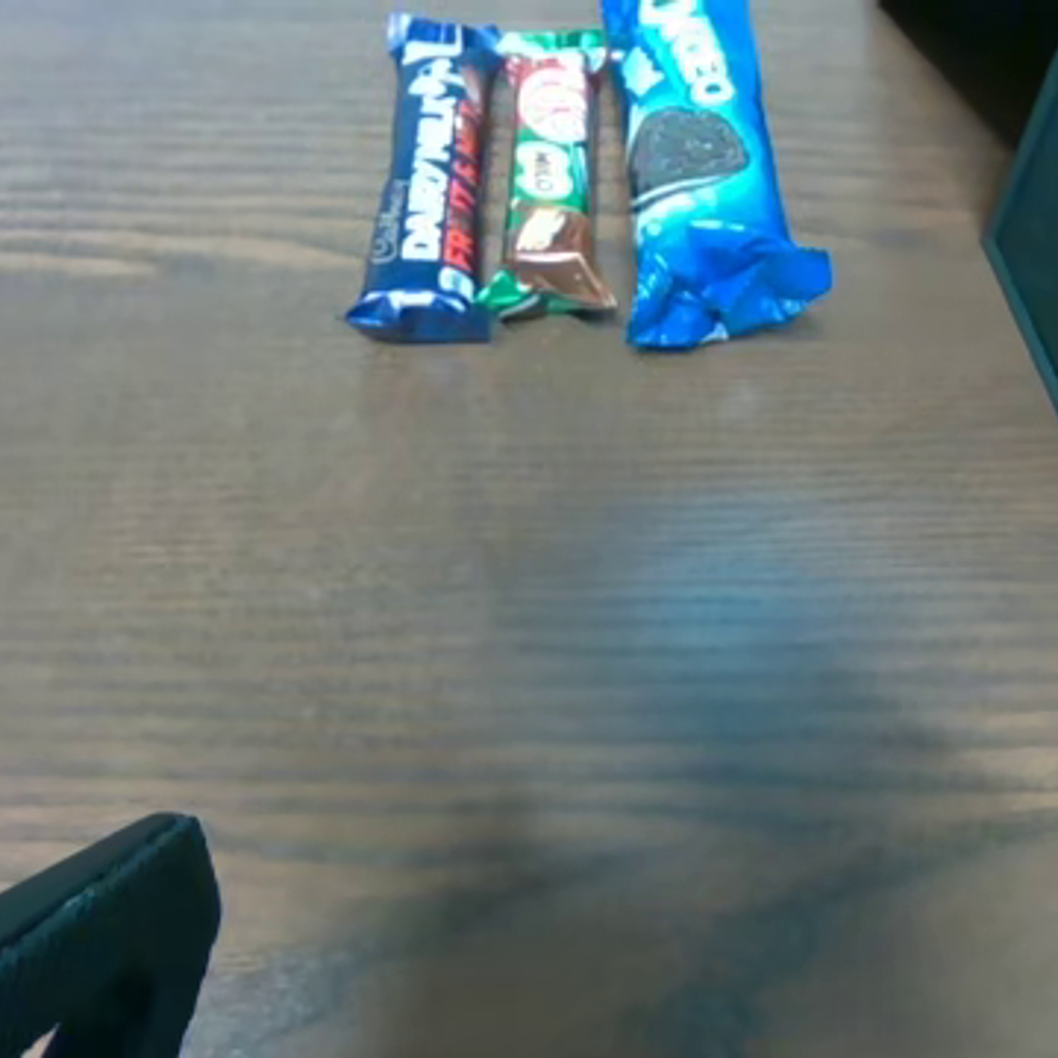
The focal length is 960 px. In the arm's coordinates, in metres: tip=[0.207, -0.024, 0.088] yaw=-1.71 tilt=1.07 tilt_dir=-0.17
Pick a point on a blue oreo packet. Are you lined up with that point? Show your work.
Blue oreo packet: pixel (733, 280)
Spot straight below the gripper: (610, 1022)
Offset right in the picture ≈ 0.027 m
Offset up in the picture ≈ 0.174 m
Picture right, in the arm's axes = (cos(yaw), sin(yaw)) = (cos(-1.71), sin(-1.71)) = (-0.139, -0.990)
Picture up, in the arm's axes = (-sin(yaw), cos(yaw)) = (0.990, -0.139)
Move = offset right * picture right + offset up * picture up = 0.027 * (-0.139, -0.990) + 0.174 * (0.990, -0.139) = (0.169, -0.051) m
New position = tip + move = (0.207, -0.024) + (0.169, -0.051) = (0.376, -0.075) m
Length of the move = sqrt(0.169^2 + (-0.051)^2) = 0.177 m
Lined up (within 0.02 m)? 0.177 >= 0.02, so no
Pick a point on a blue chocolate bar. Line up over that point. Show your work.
Blue chocolate bar: pixel (418, 307)
Spot straight below the gripper: (610, 1022)
Offset right in the picture ≈ -0.058 m
Offset up in the picture ≈ 0.173 m
Picture right, in the arm's axes = (cos(yaw), sin(yaw)) = (cos(-1.71), sin(-1.71)) = (-0.139, -0.990)
Picture up, in the arm's axes = (-sin(yaw), cos(yaw)) = (0.990, -0.139)
Move = offset right * picture right + offset up * picture up = -0.058 * (-0.139, -0.990) + 0.173 * (0.990, -0.139) = (0.179, 0.033) m
New position = tip + move = (0.207, -0.024) + (0.179, 0.033) = (0.386, 0.009) m
Length of the move = sqrt(0.179^2 + 0.033^2) = 0.182 m
Already lined up (within 0.02 m)? 0.182 >= 0.02, so no
